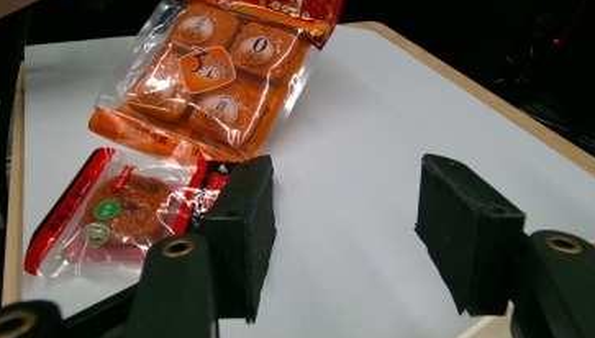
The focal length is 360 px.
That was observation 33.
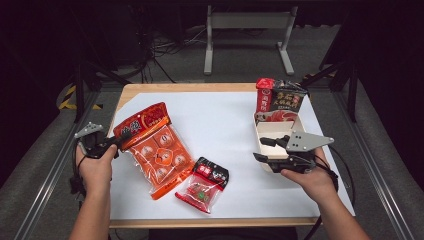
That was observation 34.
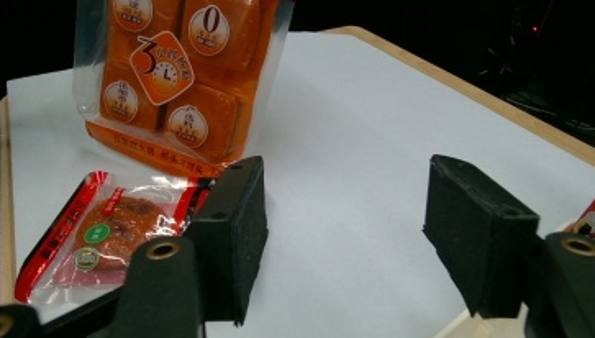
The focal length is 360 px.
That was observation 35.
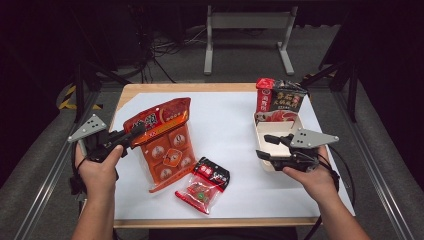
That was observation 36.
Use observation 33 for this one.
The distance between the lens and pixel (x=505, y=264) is 71 millimetres.
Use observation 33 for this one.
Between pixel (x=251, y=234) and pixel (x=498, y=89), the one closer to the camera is pixel (x=251, y=234).
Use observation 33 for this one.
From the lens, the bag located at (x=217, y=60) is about 344 millimetres away.
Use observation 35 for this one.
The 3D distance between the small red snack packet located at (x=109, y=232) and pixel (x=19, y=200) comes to 113 millimetres.
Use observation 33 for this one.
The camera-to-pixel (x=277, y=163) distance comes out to 341 millimetres.
